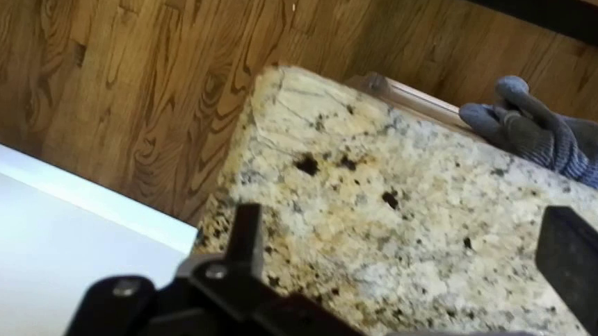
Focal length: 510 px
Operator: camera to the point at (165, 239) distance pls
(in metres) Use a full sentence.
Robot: In camera coordinates, the point at (165, 239) has a depth of 1.501 metres.
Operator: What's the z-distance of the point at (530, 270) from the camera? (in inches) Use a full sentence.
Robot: The point at (530, 270) appears at a camera distance of 17.3 inches.
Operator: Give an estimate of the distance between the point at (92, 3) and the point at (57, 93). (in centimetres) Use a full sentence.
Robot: The estimated distance from the point at (57, 93) to the point at (92, 3) is 29.9 centimetres.
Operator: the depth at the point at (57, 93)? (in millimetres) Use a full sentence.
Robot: The point at (57, 93) has a depth from the camera of 1600 millimetres.
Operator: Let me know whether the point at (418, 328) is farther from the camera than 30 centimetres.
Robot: yes
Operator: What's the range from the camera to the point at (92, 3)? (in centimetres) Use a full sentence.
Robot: The depth of the point at (92, 3) is 151.7 centimetres.
